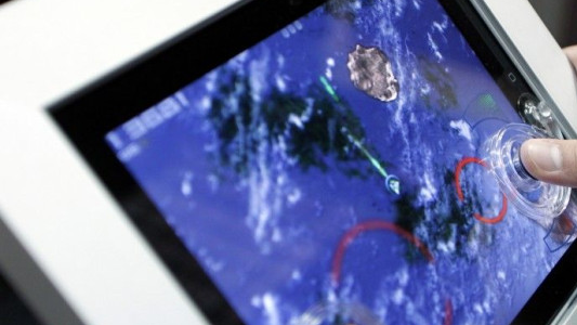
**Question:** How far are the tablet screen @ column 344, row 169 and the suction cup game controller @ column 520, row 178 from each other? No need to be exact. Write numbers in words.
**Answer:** one hundred one millimetres

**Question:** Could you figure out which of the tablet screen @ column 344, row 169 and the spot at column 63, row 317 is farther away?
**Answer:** the tablet screen @ column 344, row 169

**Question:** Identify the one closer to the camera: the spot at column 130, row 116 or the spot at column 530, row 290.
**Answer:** the spot at column 130, row 116

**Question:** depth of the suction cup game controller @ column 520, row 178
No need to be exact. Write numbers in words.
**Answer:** five hundred thirty-two millimetres

